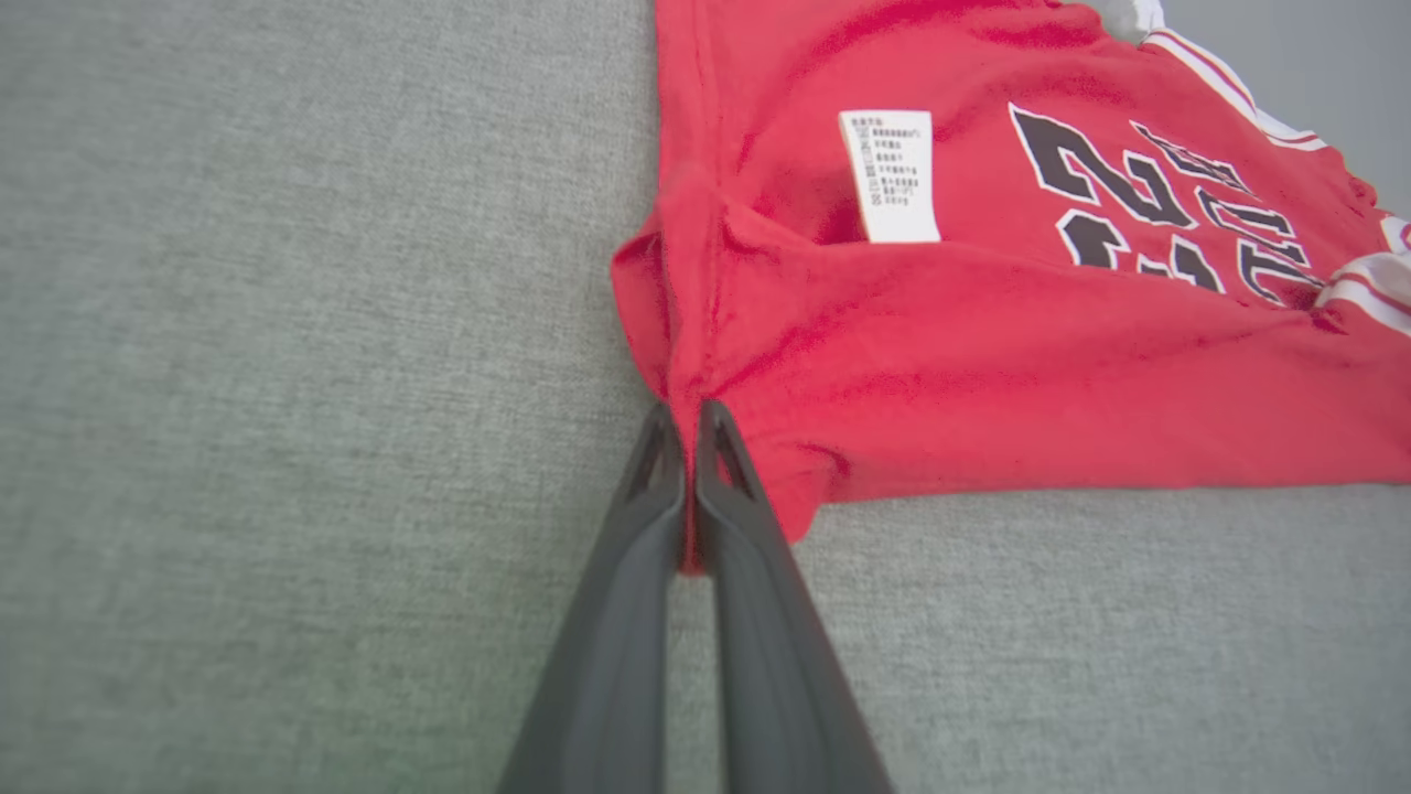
Can you measure the bench at pixel (276, 386) to the garment at pixel (993, 353)? Answer: ~163mm
Okay, and how long is the label at pixel (890, 175)? Answer: ~35mm
How do the bench at pixel (276, 386) and the label at pixel (890, 175) compare, which is closer to the camera? Answer: The bench
